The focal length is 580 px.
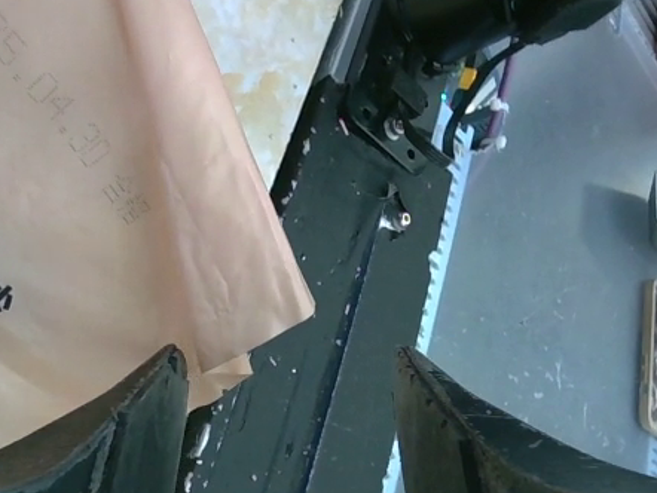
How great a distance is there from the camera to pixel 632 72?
668mm

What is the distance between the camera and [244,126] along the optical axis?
0.935ft

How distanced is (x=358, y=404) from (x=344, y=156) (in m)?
0.14

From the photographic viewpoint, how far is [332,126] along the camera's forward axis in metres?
0.32

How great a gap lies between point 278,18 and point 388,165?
0.334 feet

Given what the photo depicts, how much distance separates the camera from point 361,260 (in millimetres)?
324

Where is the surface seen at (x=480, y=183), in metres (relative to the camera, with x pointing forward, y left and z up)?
(0.420, -0.106, 0.044)

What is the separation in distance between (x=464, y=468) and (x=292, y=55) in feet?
0.88

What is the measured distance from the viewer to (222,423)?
24.9 centimetres

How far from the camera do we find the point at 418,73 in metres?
0.37

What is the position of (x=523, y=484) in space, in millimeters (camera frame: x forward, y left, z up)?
(66, -22, -27)

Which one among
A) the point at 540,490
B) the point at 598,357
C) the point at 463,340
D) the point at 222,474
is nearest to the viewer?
the point at 540,490

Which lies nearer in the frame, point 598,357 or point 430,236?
point 430,236

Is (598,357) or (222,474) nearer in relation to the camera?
(222,474)

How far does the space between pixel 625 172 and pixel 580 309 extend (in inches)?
7.40

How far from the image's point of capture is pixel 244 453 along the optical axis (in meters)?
0.25

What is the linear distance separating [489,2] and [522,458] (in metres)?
0.30

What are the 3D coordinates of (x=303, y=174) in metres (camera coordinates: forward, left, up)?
(0.305, 0.013, 0.037)

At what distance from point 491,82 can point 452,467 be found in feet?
1.27

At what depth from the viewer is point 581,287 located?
20.08 inches

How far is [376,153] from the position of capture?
1.129 feet

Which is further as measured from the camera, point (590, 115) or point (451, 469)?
point (590, 115)

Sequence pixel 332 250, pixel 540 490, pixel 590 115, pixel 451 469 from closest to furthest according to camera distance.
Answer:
pixel 540 490, pixel 451 469, pixel 332 250, pixel 590 115
